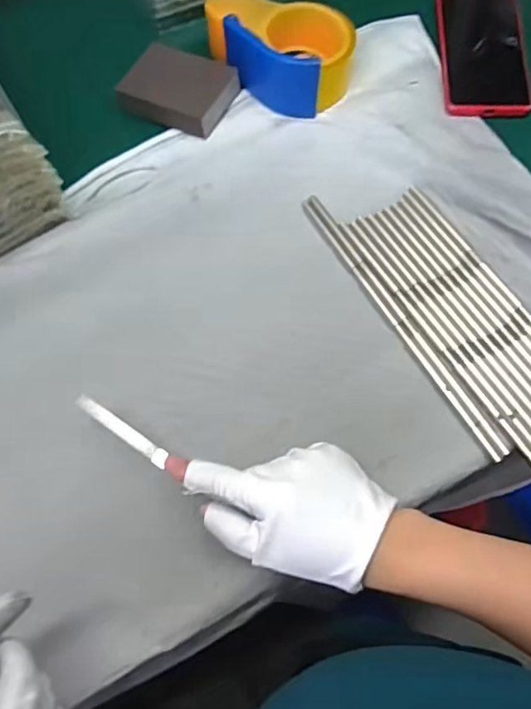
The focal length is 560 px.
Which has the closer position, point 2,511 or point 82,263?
point 2,511

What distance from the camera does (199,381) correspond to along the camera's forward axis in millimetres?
437

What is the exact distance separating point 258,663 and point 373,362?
0.927 feet

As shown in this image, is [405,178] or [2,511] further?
[405,178]

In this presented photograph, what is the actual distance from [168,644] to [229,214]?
0.334 metres

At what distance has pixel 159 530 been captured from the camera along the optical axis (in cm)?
38.8

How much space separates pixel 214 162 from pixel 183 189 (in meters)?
0.039

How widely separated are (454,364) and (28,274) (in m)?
0.349

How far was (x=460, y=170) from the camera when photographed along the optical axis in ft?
1.585

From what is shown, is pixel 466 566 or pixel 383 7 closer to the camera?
pixel 466 566

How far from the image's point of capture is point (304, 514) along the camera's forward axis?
1.095 ft

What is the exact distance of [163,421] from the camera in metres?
0.419

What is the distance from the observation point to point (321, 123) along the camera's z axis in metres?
0.515

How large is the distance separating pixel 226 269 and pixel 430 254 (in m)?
0.167

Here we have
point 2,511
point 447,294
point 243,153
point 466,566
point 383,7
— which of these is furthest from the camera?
point 383,7

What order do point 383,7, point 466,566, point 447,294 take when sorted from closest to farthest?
point 466,566 → point 447,294 → point 383,7

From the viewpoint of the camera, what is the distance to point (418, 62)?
1.738 ft

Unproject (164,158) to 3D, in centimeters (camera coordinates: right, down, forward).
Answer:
(-9.2, -17.9, 51.3)

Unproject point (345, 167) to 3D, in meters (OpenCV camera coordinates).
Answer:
(0.069, -0.163, 0.491)

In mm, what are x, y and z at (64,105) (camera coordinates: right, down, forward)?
(-358, -443, 994)

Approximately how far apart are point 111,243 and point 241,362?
0.504ft

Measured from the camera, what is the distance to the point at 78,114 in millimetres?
1009

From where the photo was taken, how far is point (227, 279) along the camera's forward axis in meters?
0.470
